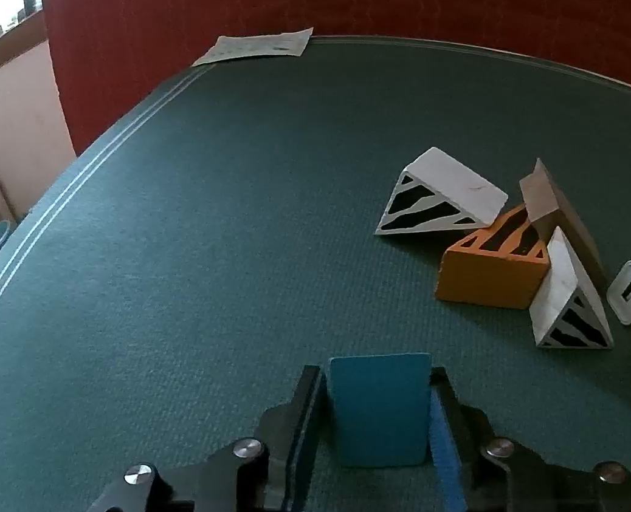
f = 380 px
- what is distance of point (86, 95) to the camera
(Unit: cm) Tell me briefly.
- About 61 centimetres.
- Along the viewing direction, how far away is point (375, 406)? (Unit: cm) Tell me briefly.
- About 10 centimetres from the camera.
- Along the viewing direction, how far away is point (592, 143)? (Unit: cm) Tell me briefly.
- Looks like 24 centimetres.
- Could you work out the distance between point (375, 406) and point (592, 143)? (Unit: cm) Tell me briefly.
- 28 centimetres
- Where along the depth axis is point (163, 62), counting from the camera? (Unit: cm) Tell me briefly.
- Maybe 55 centimetres.
